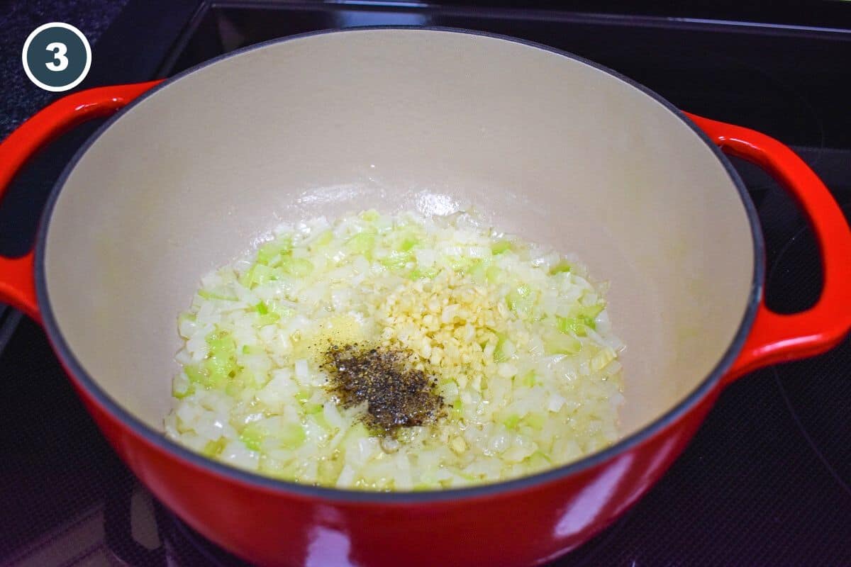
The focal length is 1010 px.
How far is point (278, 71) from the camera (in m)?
0.363
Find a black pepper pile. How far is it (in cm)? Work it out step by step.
Location: (383, 387)
Edge pixels: (325, 356), (440, 417)
Size in pixels = √((440 - 325)² + (417 - 356)²) = 130 px
True size ≈ 4.4 cm
Depth = focal length · true size / size in pixels = 1010 · 4.4 / 130 = 34.2 cm
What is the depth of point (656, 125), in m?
0.334
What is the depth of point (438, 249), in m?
0.396
